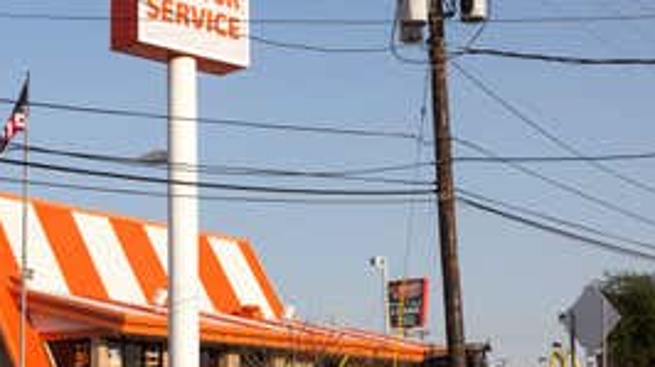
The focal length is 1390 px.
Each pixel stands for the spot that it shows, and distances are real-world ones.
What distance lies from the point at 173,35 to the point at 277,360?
1981 cm

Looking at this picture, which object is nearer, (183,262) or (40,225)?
(183,262)

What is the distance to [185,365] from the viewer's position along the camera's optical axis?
81.7ft

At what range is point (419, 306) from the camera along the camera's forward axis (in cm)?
6880

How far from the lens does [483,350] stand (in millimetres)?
43877

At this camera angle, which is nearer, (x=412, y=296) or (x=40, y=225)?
(x=40, y=225)

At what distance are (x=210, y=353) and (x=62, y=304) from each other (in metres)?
6.98

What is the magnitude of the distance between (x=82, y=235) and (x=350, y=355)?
9291mm

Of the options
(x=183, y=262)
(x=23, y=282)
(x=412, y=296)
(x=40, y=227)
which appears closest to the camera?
(x=183, y=262)

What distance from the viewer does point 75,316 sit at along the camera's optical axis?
125 feet

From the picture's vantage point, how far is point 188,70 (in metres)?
26.0

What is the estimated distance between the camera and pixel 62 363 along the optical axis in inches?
1590

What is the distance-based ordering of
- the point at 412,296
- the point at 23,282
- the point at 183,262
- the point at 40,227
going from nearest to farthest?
the point at 183,262
the point at 23,282
the point at 40,227
the point at 412,296

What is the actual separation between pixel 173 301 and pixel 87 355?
1517 centimetres

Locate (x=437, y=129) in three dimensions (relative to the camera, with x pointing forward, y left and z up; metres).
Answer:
(26.76, -2.07, 1.04)

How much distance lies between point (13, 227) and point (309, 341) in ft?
31.9

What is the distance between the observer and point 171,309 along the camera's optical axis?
993 inches

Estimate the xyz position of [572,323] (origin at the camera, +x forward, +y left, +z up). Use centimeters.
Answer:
(2915, -499, -287)

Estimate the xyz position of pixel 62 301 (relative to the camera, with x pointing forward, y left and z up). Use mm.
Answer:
(38309, 7388, -3310)

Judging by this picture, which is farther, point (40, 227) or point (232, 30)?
point (40, 227)

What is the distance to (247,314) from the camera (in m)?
46.4

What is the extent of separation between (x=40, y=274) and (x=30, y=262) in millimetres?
627

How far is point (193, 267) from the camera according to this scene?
83.5 feet
